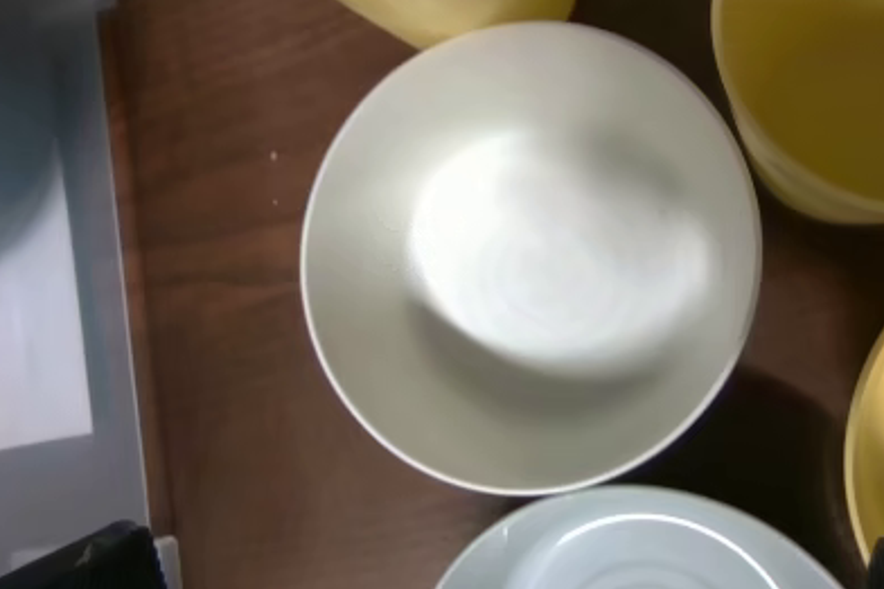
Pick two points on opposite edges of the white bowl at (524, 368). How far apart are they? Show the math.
True span ≈ 11.8 cm
Opposite edges: (531, 23), (531, 493)
Span in pixels = 493 - 23 = 470 px
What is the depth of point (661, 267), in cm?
21.6
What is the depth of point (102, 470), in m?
0.27
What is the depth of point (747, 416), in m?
0.21
